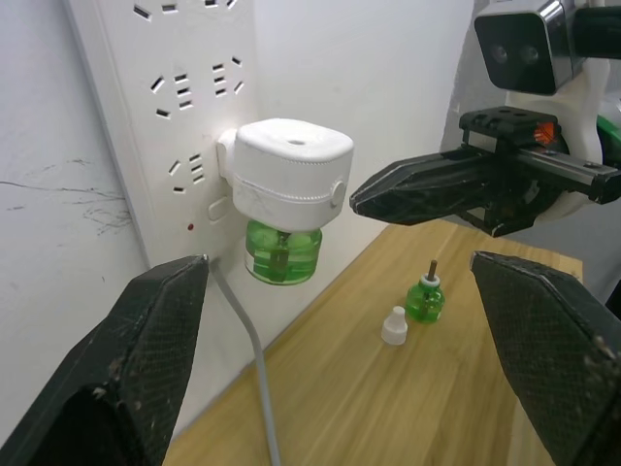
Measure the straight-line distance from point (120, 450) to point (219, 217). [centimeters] About 18.2 centimeters.
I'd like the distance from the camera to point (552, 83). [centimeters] I'd estimate 15.9 centimeters.
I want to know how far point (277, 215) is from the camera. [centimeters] Approximately 18.1 centimeters.
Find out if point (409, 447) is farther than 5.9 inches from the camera yes
